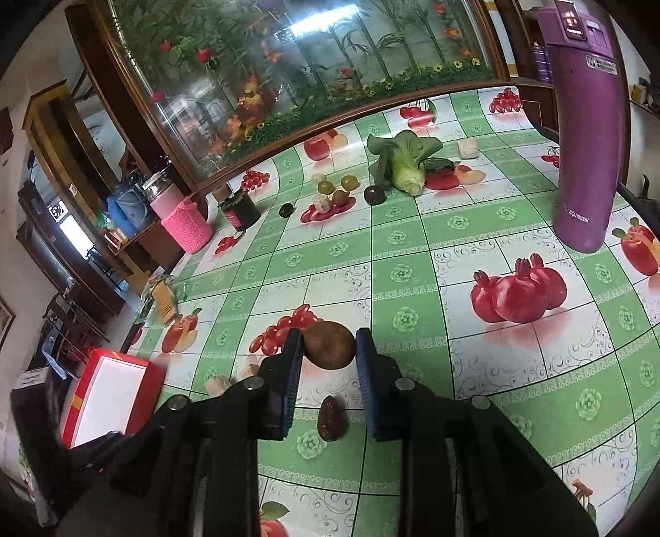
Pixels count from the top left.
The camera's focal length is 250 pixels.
the point at (265, 84) z distance from camera	37 inches
measured depth of the point at (371, 178)	15 inches
the point at (265, 84) to the point at (347, 359) dist	51 inches
the point at (215, 235) depth estimate	20 inches
camera range gap the point at (203, 137) over the point at (389, 480)	41 inches
farther of the point at (312, 433) and the point at (347, 359)	The point at (312, 433)
